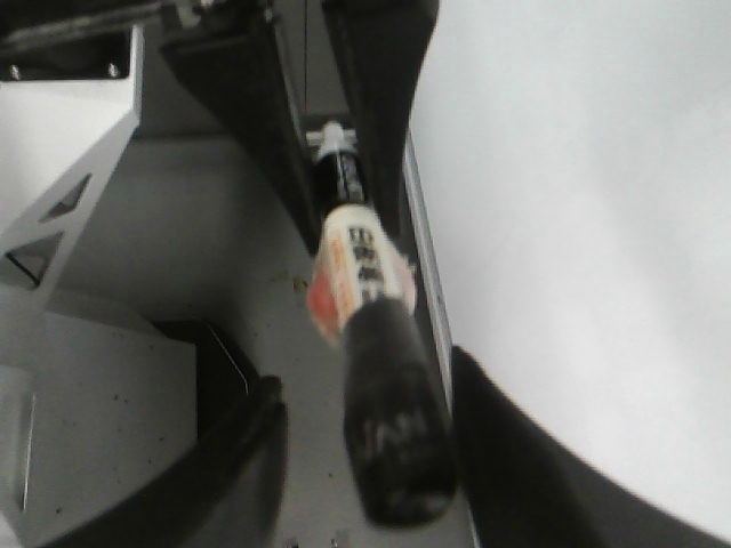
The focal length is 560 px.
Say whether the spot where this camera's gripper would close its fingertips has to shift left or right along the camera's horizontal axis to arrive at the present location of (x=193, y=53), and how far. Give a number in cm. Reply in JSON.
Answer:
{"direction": "left", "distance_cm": 4.6}

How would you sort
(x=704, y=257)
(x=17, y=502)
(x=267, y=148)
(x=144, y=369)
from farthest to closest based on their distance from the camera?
(x=144, y=369)
(x=17, y=502)
(x=704, y=257)
(x=267, y=148)

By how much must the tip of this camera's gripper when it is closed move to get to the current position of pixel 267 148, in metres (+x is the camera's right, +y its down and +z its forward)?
(-0.030, -0.064, 0.043)

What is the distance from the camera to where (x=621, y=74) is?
1.240 ft

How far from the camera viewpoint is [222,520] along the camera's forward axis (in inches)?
2.73

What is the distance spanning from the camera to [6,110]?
1.401 feet

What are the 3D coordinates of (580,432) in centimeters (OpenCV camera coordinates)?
(13.3, 10.7, 35.5)

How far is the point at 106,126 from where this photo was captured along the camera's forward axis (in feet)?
1.407

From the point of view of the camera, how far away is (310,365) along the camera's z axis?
1.032m

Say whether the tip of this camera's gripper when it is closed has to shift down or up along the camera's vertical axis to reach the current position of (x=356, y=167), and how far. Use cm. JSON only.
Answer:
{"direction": "up", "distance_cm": 6.0}

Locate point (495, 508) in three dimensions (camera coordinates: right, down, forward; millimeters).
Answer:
(20, 38, 88)

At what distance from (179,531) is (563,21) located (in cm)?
44.5

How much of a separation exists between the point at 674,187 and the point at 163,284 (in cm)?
92.0

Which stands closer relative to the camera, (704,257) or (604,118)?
(704,257)

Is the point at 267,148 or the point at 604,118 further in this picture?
the point at 604,118

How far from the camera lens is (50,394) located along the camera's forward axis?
53.7cm

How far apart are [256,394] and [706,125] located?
1.093 feet

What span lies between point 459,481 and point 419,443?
1.2cm

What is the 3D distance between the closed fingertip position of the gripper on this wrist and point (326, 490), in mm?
929

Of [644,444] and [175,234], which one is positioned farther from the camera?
[175,234]

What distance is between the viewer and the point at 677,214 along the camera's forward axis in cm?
33.0

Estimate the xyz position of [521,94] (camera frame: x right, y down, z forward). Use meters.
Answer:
(0.116, -0.129, 0.432)

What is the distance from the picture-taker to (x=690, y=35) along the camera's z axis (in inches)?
13.66

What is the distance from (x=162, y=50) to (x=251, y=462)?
11.0cm

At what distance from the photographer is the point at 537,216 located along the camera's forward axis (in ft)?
1.306

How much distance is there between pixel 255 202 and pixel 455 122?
0.720 m

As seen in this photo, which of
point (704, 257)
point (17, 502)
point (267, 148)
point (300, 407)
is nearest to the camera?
point (267, 148)
